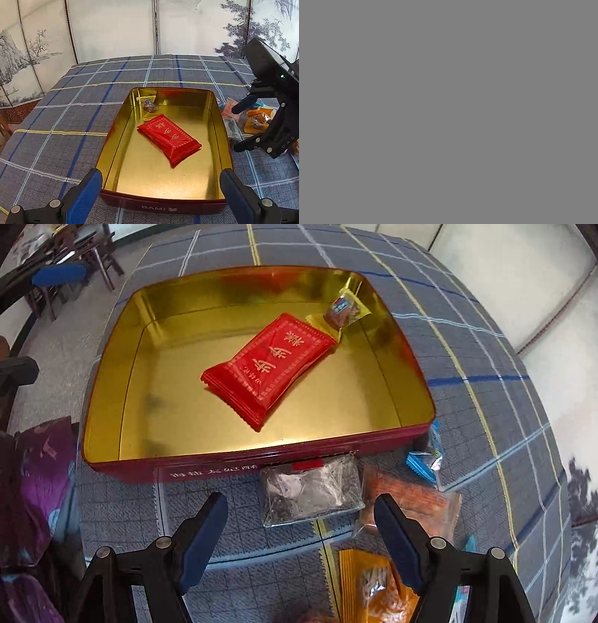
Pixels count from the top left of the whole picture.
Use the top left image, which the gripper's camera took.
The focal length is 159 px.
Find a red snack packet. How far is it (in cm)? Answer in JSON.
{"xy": [169, 139], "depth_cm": 26.7}
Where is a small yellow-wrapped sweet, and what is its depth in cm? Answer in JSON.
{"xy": [149, 104], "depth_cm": 31.7}
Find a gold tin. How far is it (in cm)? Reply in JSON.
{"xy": [111, 131], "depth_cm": 23.8}
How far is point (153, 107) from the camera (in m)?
0.318
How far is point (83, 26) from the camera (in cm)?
67.2
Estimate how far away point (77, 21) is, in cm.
64.7
